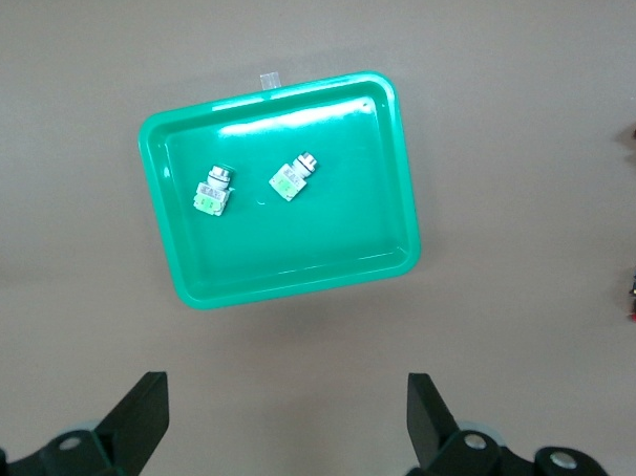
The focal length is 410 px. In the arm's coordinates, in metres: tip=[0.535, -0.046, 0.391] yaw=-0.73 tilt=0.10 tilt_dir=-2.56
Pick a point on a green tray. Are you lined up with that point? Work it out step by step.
Green tray: at (347, 232)
Going straight down, the gripper lands at: (315, 219)
Gap right in the image ~ 0.044 m
Gap up in the image ~ -0.018 m
Image right, in the arm's axes = (cos(yaw), sin(yaw)) = (cos(-0.73), sin(-0.73)) = (0.745, -0.667)
Image up, in the arm's axes = (-sin(yaw), cos(yaw)) = (0.667, 0.745)
Move = gap right * image right + gap up * image up = 0.044 * (0.745, -0.667) + (-0.018) * (0.667, 0.745) = (0.021, -0.043) m
New position = tip + move = (0.535, -0.046) + (0.021, -0.043) = (0.556, -0.089) m
Length of the move = sqrt(0.021**2 + (-0.043)**2) = 0.048 m
Lined up (within 0.02 m)? 0.048 >= 0.02, so no
